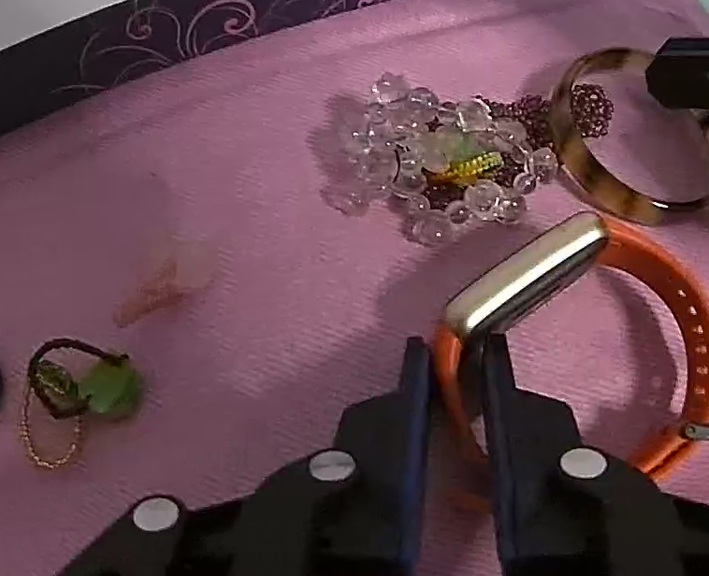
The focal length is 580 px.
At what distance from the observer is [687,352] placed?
12.5cm

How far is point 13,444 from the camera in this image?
123mm

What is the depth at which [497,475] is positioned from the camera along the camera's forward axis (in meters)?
0.082

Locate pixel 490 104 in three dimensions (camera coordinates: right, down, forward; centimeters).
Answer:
(4.0, -5.5, 16.1)

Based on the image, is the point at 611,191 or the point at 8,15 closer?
the point at 611,191

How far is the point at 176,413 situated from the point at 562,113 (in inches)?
5.12

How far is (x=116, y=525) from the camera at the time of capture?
0.073 metres

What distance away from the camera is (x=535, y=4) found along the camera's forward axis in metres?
0.187

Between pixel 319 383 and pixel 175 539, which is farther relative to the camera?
pixel 319 383

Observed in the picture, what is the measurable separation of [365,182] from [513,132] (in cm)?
4.4

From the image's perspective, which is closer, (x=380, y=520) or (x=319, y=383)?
(x=380, y=520)

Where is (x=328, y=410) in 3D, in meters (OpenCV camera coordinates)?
(-0.006, 0.027, 0.128)

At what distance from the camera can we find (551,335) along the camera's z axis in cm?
13.4

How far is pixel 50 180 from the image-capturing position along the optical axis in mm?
155

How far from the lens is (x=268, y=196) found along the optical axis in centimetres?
15.2

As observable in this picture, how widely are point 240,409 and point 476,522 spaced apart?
5.7cm

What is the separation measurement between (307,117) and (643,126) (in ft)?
0.347

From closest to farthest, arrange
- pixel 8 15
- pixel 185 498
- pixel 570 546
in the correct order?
1. pixel 570 546
2. pixel 185 498
3. pixel 8 15

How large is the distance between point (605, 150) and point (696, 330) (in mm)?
64

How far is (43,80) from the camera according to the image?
154 millimetres

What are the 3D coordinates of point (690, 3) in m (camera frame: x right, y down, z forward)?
(0.139, -0.118, 0.190)

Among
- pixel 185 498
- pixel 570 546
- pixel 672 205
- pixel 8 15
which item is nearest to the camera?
pixel 570 546

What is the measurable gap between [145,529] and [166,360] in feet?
0.211
